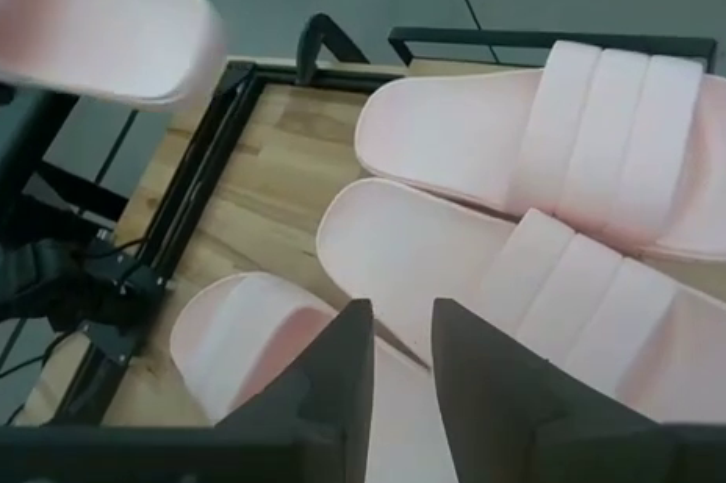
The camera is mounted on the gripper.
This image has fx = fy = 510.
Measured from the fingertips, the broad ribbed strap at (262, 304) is 21.9cm away.
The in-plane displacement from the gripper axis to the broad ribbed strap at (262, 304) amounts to 7.2cm left and 9.9cm down.
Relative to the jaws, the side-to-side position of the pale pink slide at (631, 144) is 11.3cm right.
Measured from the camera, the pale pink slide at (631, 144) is 23.2cm away.
